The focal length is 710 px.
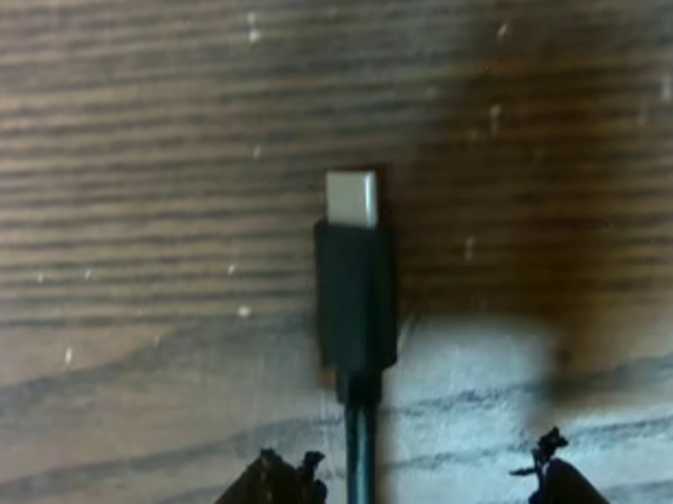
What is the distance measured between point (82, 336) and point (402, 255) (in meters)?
0.055

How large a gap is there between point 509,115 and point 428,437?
0.172 feet

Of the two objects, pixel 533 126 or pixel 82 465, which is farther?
pixel 82 465

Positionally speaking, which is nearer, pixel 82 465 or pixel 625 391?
pixel 625 391

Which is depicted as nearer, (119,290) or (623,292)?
(623,292)

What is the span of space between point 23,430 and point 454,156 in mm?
90

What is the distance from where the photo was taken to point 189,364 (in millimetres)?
118

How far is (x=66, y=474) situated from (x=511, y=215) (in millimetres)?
91

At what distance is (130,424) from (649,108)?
0.316 ft

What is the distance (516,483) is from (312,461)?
0.109ft

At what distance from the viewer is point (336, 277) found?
10.1cm

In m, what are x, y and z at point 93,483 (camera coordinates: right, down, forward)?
(-0.042, 0.041, 0.132)

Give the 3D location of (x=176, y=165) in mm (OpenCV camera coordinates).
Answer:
(-23, -13, 107)

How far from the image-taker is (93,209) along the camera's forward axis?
11.3cm

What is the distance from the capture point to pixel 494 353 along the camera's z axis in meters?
0.105

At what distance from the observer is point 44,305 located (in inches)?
4.77

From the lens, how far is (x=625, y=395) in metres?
0.102

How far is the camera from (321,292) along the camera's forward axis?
0.103 metres

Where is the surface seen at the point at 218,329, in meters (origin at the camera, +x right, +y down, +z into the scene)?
(-0.018, 0.012, 0.115)

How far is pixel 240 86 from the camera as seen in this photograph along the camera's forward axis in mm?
100

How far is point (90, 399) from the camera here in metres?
0.126
